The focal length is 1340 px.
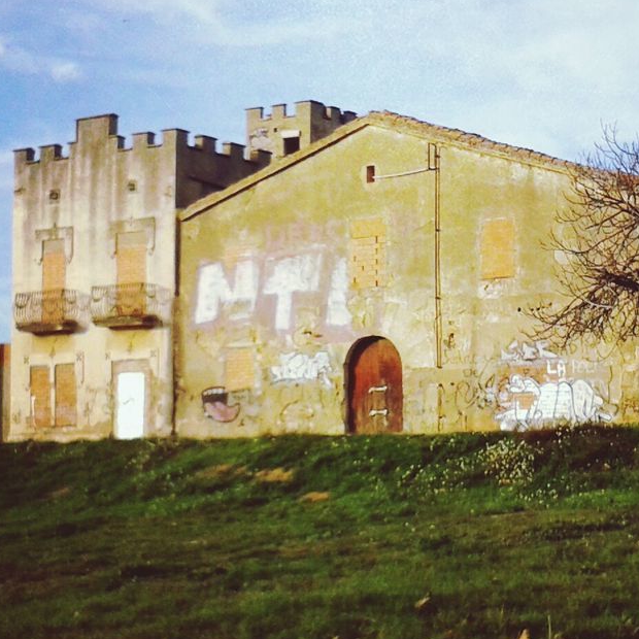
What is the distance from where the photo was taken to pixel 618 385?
2618 cm

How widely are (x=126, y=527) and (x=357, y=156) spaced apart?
41.6 ft

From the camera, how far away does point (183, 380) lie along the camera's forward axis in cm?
3458

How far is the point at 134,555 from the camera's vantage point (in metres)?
17.5

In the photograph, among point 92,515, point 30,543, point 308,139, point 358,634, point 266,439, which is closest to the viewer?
point 358,634

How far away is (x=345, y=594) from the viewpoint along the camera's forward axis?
43.0 ft

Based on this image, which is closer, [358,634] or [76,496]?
[358,634]

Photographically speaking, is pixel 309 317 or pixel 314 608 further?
pixel 309 317

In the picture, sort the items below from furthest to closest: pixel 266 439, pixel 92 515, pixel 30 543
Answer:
pixel 266 439 > pixel 92 515 > pixel 30 543

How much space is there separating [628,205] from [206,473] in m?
10.3

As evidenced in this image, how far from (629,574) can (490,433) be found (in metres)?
13.2

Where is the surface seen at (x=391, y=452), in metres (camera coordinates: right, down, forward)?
(1.36, 2.53, 25.51)

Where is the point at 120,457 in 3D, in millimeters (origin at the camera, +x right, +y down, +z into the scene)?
(-4574, 3168, 31422)

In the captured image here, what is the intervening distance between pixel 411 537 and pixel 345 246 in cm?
1522

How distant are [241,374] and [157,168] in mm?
6481

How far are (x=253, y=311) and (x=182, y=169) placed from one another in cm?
500

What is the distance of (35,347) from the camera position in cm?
3797

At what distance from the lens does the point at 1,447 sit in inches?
1404

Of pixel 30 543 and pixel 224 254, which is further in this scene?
pixel 224 254

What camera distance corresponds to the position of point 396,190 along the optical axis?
30.5 metres

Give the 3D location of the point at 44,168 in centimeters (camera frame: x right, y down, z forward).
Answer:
(-779, -430, 3889)

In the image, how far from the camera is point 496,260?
93.1 ft

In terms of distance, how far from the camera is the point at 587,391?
87.4 ft
